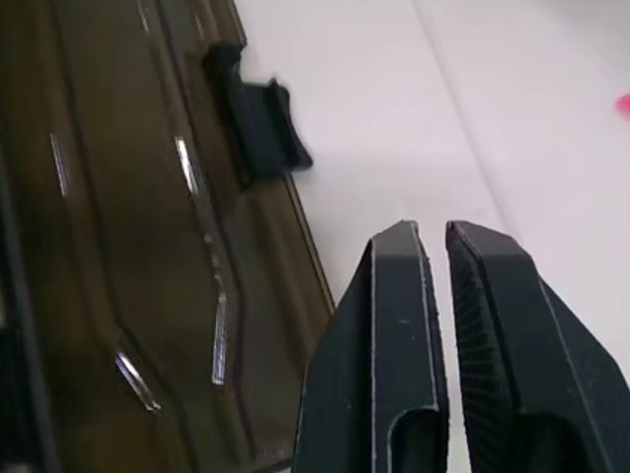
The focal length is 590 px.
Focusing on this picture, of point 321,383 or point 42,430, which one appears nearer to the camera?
point 321,383

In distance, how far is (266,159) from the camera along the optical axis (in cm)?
20.4

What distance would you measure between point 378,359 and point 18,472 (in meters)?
0.103

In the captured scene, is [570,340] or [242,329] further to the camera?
[242,329]

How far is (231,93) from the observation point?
0.207 m

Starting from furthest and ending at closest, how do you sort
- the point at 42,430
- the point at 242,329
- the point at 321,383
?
the point at 242,329 > the point at 42,430 > the point at 321,383

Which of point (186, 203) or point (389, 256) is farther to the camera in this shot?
point (186, 203)

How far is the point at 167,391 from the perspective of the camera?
0.158 m

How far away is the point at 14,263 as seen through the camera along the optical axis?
0.148m

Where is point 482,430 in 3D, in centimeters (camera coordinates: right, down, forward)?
(1.9, 2.2, 6.7)

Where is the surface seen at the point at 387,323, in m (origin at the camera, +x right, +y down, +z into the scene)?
(0.008, 0.010, 0.068)

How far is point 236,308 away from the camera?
182 millimetres

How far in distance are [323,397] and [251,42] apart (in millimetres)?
192

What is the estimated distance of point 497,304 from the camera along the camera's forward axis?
0.069 meters

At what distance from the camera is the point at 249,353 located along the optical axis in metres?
0.177

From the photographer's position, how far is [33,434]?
0.134 meters

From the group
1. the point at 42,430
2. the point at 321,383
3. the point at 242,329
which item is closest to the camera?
the point at 321,383

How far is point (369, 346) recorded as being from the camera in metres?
0.068

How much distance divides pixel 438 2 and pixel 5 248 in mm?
267

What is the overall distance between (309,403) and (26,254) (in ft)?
0.377

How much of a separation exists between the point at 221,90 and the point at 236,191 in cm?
3.9

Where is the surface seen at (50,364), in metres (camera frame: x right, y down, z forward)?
(-0.062, 0.030, 0.144)
